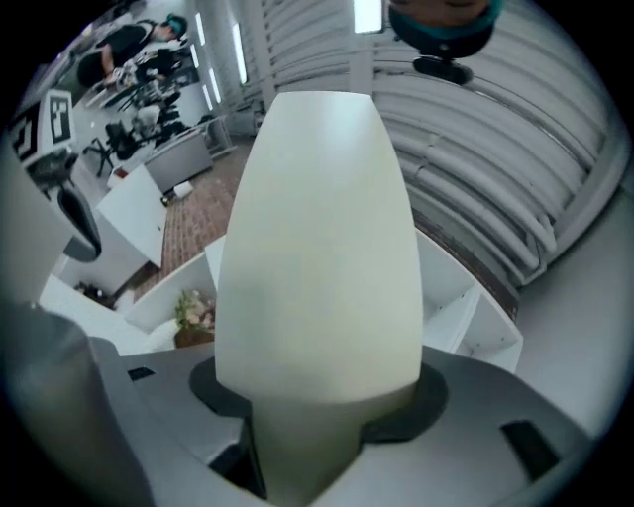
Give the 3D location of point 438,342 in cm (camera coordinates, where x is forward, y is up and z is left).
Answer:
(32.5, -25.8, -35.2)

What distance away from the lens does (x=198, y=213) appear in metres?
1.11

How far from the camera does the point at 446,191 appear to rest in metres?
0.75

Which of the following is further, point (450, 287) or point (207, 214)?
point (207, 214)

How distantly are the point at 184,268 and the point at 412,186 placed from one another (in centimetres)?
144.0

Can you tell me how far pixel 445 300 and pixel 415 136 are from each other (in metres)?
1.03

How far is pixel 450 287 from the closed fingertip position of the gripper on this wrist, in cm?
61.3

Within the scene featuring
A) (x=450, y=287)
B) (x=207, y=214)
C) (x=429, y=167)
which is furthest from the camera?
(x=207, y=214)

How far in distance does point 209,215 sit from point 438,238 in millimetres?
1788

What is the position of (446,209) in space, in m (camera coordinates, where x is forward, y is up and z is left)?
(0.833, 0.310, -0.904)

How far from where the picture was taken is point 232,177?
56.99 inches

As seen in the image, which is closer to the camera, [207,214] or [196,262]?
[196,262]

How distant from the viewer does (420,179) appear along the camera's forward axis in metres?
0.87

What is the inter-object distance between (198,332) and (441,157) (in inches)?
65.18

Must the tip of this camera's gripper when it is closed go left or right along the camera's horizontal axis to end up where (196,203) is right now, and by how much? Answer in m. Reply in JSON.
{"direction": "left", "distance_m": 1.199}

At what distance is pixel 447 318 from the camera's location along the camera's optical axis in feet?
1.28

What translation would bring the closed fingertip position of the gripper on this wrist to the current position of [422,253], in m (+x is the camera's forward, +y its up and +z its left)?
(0.392, 0.051, -0.406)

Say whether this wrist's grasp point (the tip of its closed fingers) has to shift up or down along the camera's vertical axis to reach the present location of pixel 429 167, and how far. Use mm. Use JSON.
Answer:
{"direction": "up", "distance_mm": 655}

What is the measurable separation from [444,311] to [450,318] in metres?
0.09

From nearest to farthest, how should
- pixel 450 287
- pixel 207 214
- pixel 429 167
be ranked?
pixel 450 287, pixel 429 167, pixel 207 214

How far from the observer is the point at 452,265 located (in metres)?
0.41

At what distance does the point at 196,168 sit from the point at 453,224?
311.8 centimetres

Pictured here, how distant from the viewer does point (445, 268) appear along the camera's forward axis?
44.0cm

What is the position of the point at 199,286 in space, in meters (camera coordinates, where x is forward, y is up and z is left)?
(0.520, -0.138, 0.490)

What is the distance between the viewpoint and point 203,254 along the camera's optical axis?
17.87 inches

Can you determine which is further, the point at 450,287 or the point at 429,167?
the point at 429,167

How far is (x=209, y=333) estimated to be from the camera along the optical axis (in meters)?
0.56
